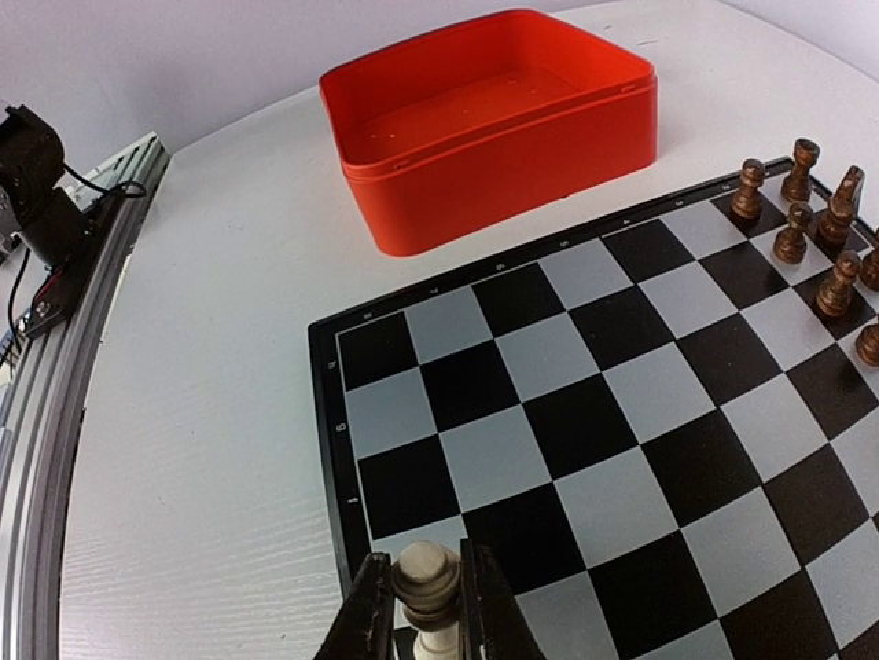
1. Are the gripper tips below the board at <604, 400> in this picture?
yes
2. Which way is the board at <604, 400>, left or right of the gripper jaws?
right
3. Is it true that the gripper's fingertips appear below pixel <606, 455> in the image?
yes
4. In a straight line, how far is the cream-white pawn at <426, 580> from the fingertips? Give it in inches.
roughly 0.5 in
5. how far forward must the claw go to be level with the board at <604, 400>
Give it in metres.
roughly 0.068 m
